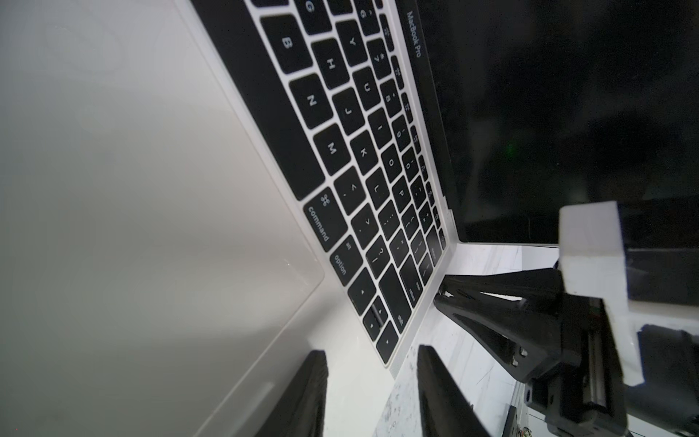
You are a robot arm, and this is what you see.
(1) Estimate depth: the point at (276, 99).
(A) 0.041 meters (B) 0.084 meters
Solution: (B) 0.084 meters
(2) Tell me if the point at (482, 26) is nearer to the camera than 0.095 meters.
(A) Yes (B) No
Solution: (B) No
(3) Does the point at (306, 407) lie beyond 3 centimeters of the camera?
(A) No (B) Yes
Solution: (B) Yes
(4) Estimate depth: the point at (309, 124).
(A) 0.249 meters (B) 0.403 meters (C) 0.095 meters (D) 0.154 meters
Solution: (C) 0.095 meters
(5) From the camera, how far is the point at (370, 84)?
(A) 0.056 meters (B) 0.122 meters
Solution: (B) 0.122 meters
